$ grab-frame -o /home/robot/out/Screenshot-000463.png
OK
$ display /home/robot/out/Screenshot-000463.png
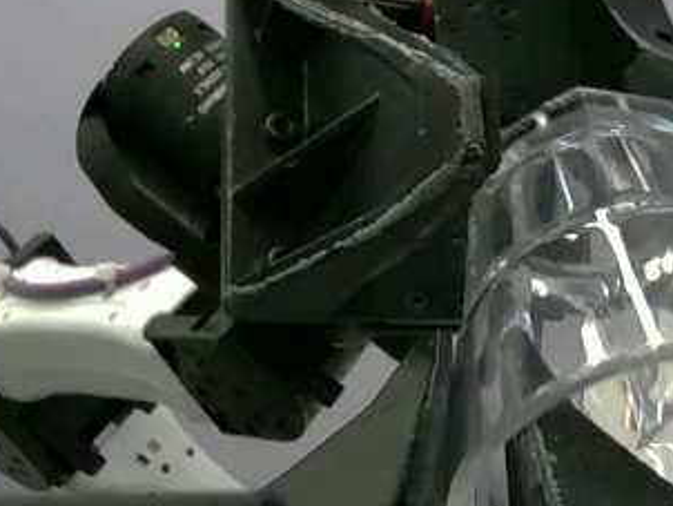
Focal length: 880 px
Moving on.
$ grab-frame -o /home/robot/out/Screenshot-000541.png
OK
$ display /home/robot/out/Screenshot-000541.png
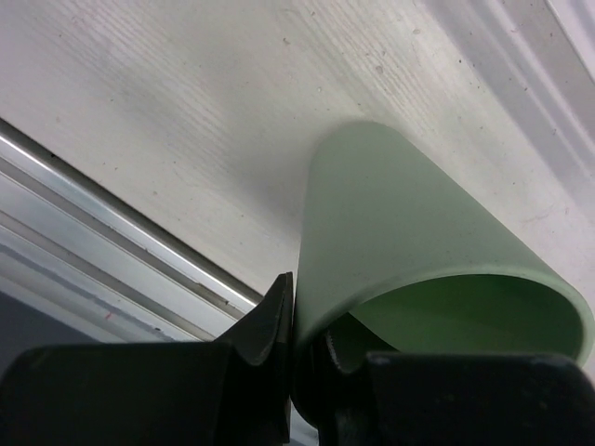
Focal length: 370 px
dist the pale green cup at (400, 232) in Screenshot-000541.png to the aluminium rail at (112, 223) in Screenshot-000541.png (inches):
6.8
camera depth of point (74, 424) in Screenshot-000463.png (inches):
20.5
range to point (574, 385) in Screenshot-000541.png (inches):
1.2
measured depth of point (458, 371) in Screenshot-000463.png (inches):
5.2
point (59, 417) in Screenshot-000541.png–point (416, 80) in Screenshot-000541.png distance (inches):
8.1
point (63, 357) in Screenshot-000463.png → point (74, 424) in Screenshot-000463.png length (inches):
3.7
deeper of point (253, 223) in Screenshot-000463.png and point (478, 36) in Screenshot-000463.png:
point (478, 36) in Screenshot-000463.png
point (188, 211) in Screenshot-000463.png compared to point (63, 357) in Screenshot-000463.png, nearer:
point (188, 211) in Screenshot-000463.png
